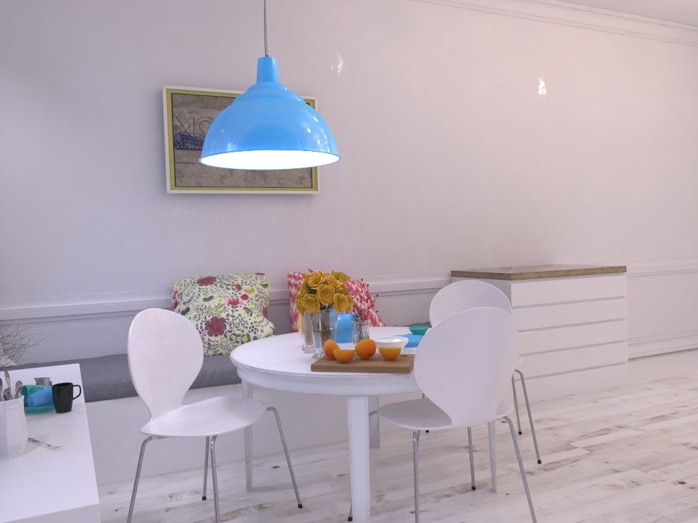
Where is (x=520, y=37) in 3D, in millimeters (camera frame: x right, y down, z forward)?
(1338, -1748, 4719)

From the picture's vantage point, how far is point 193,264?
3665 mm

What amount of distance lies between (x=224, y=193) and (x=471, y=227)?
6.21 ft

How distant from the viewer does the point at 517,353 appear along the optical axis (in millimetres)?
2169

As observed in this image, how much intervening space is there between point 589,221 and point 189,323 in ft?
12.3

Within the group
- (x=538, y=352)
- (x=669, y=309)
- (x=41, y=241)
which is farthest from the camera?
(x=669, y=309)

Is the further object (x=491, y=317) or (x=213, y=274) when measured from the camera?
(x=213, y=274)

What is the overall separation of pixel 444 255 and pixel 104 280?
2.33m

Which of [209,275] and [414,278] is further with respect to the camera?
[414,278]

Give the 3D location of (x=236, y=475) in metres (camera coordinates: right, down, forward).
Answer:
(-0.52, 1.00, 2.83)

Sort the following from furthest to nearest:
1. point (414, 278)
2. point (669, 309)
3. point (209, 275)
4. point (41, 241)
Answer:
point (669, 309) → point (414, 278) → point (209, 275) → point (41, 241)

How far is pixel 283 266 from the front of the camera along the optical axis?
154 inches

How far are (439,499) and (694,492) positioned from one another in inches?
41.2

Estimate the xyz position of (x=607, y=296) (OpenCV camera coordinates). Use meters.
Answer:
(1.79, 0.24, 4.19)

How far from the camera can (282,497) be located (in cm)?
257

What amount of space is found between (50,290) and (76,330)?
0.26 meters

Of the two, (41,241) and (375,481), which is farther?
(41,241)

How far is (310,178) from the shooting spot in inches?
154

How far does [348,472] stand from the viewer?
2823 millimetres

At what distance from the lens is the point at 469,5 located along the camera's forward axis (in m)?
4.49

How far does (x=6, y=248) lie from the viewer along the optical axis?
128 inches

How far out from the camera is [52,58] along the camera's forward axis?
10.9 feet

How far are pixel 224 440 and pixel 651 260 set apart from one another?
4.17 meters
